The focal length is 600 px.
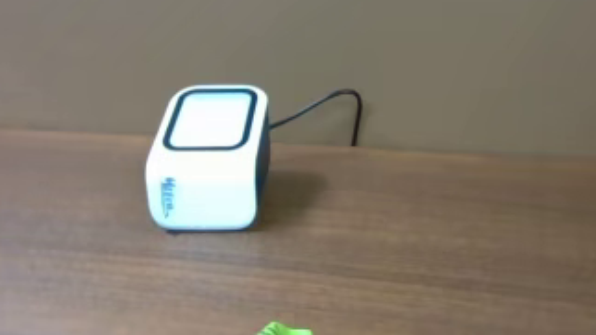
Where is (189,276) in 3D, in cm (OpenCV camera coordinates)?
(-7.7, 8.0, 45.3)

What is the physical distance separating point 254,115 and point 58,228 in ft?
0.617

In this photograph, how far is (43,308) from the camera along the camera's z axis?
433 millimetres

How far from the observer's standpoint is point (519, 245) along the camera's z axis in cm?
45.4

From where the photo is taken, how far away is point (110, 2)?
659 millimetres

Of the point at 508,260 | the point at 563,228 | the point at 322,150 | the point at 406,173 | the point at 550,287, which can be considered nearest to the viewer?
the point at 550,287

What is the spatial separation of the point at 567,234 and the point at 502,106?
17.0 cm

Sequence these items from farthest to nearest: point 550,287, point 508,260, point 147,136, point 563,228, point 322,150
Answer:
point 147,136 → point 322,150 → point 563,228 → point 508,260 → point 550,287

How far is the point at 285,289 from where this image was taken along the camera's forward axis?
0.428 m

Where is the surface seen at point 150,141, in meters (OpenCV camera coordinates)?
(-0.160, -0.029, 0.694)

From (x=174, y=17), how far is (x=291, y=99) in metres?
0.146

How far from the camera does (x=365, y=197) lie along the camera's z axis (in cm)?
54.2

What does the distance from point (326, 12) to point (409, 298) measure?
1.026 feet

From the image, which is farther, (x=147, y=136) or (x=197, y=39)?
(x=147, y=136)

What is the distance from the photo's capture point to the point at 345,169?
23.48 inches

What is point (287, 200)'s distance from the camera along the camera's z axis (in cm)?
54.9

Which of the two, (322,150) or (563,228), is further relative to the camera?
(322,150)

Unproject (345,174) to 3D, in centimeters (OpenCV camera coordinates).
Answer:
(4.8, 0.7, 58.8)

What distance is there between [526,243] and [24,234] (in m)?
0.410

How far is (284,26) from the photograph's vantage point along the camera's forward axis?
615 millimetres

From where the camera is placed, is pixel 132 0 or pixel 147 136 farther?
pixel 147 136

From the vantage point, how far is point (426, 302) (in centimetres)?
40.1
